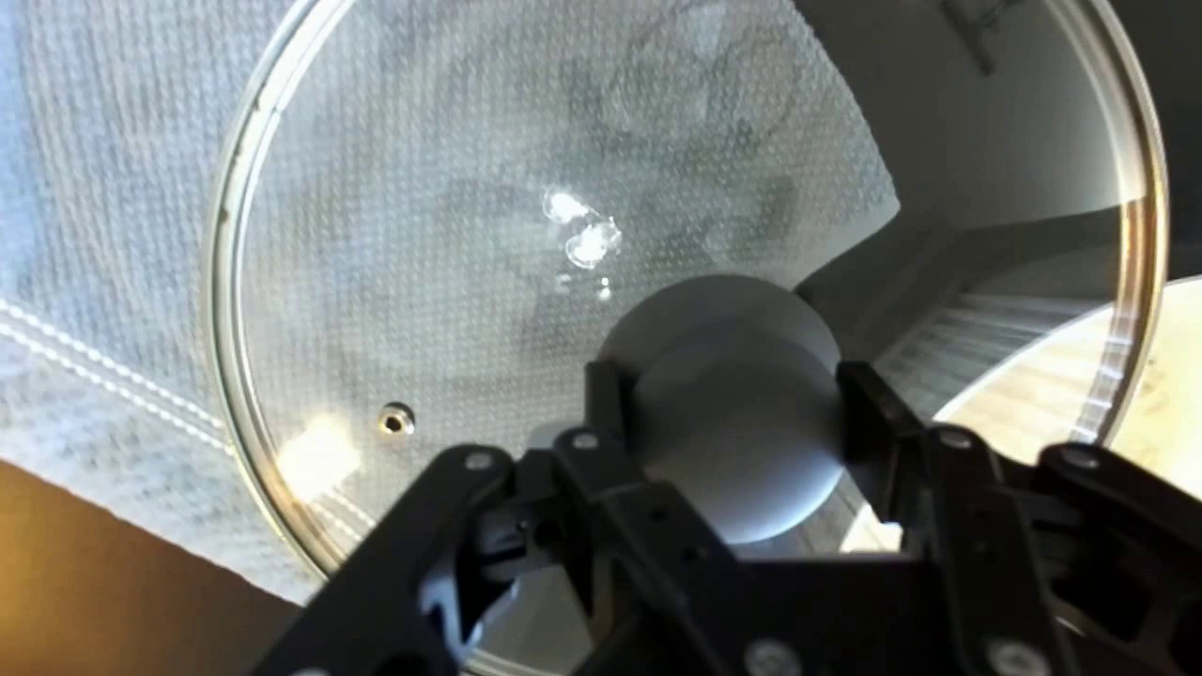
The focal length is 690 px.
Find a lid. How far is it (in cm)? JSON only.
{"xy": [515, 161], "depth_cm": 26.0}
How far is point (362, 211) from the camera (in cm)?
25.1
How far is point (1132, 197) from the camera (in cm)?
20.3
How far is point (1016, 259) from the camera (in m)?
0.24
